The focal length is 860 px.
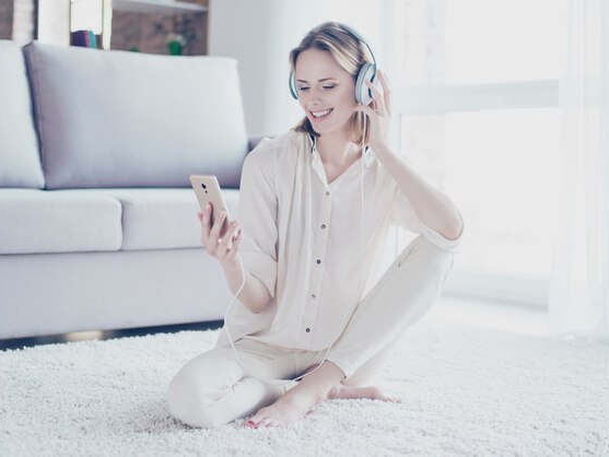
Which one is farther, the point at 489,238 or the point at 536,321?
the point at 489,238

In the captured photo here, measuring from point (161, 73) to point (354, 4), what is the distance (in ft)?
4.04

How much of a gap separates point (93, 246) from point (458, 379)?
1147mm

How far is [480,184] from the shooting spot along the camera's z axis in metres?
4.16

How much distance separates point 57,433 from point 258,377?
1.40ft

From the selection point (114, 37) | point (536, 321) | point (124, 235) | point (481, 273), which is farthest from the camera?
point (114, 37)

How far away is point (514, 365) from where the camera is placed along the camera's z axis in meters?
2.41

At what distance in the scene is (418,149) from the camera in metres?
4.32

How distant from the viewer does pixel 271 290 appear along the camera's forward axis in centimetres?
187

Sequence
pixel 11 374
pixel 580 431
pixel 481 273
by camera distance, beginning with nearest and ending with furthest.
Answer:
1. pixel 580 431
2. pixel 11 374
3. pixel 481 273

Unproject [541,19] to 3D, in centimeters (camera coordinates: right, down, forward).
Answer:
(103, -91, 373)

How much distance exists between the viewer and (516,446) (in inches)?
63.7

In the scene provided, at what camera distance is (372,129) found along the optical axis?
1830 millimetres

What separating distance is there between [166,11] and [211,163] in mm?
1856

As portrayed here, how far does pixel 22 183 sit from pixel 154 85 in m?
0.68

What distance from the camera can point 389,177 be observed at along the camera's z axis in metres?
1.95

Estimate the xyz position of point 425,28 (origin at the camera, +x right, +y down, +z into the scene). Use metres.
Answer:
(0.59, -0.98, 4.22)

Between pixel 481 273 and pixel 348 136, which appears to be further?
pixel 481 273

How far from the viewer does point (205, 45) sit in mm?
4808

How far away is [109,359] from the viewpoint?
7.55 ft

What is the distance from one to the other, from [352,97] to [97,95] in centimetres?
160

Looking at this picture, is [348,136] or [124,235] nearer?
[348,136]

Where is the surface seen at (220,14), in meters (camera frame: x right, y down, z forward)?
(-0.46, -1.17, 4.71)
